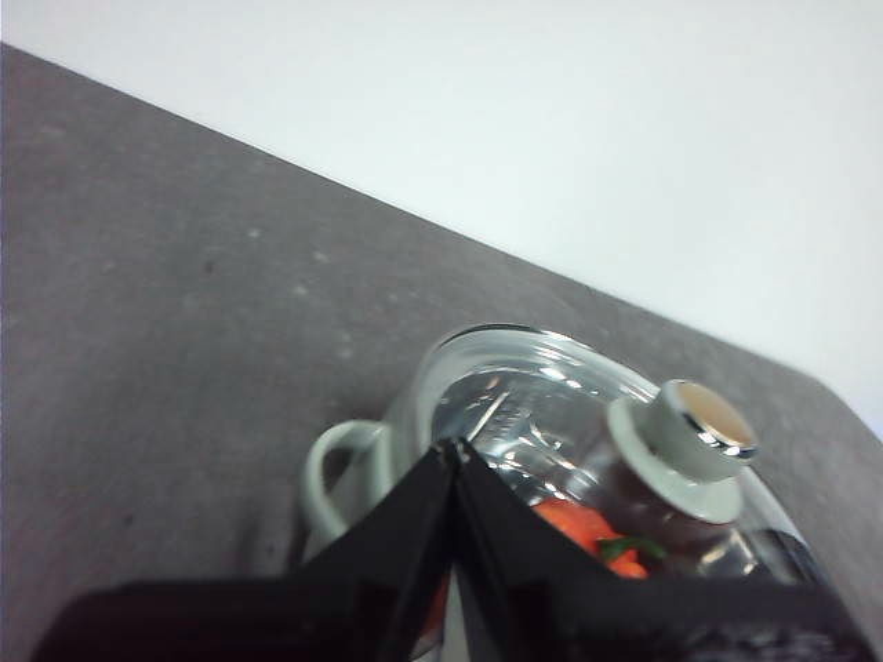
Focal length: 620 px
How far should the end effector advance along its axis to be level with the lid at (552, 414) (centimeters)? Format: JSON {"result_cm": 22.1}
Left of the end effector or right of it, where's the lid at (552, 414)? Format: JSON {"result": "right"}
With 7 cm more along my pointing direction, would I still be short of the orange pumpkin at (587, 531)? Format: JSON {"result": true}
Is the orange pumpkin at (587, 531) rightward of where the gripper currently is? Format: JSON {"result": true}
